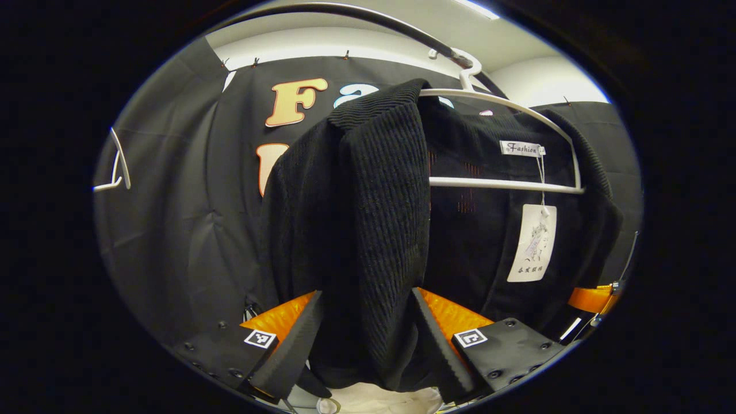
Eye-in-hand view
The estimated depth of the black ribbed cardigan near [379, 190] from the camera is 11 cm.
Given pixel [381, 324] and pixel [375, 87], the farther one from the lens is pixel [375, 87].
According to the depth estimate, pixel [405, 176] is 11 cm from the camera.
